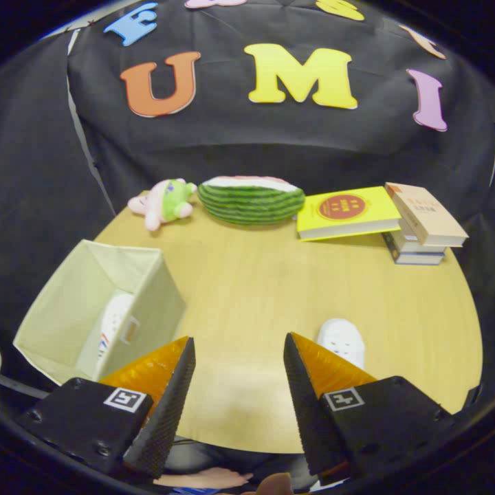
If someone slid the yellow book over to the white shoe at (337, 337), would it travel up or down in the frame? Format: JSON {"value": "down"}
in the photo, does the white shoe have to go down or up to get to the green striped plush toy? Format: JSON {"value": "up"}
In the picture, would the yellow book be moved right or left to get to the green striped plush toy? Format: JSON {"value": "left"}
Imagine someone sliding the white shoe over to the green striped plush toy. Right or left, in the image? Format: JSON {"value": "left"}
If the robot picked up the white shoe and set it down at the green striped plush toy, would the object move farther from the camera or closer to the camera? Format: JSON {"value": "farther"}
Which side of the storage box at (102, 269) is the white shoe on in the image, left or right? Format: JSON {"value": "right"}
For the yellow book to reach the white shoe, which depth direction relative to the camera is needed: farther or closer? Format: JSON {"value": "closer"}
